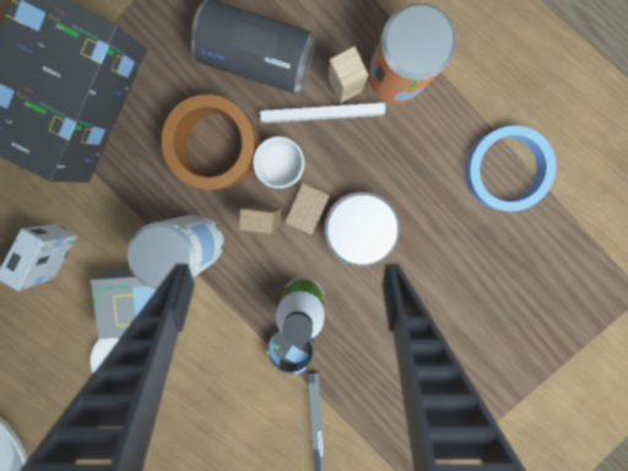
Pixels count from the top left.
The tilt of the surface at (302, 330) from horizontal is 0°.
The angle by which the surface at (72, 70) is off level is 0°.
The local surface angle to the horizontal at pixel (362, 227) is 0°.
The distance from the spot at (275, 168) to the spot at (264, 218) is 10 cm.
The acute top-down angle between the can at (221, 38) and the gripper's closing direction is 18°.
